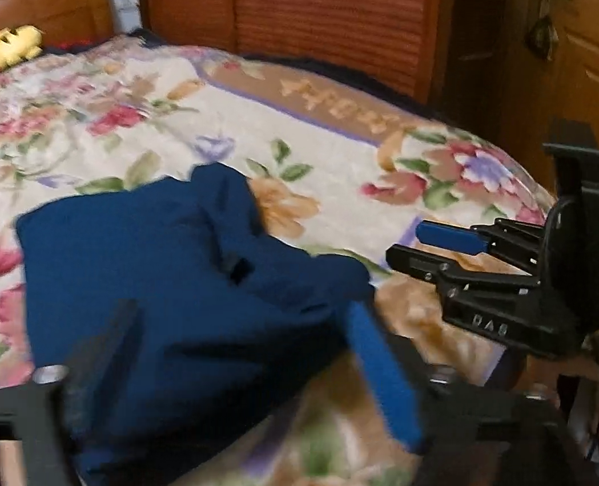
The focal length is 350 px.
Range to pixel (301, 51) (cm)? 83.3
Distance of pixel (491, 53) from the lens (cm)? 77.3
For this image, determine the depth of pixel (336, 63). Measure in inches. 30.7
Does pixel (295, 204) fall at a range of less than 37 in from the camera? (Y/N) Y
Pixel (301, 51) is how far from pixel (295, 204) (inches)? 23.9
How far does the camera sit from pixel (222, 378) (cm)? 16.9
